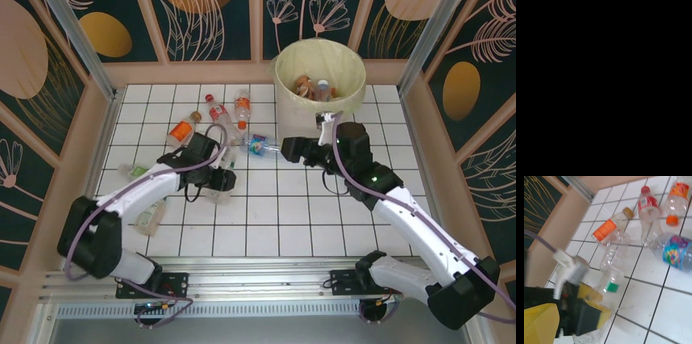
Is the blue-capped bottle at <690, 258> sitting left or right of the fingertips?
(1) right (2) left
(1)
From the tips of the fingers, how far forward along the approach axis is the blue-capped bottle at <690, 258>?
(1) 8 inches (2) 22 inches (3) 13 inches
(1)
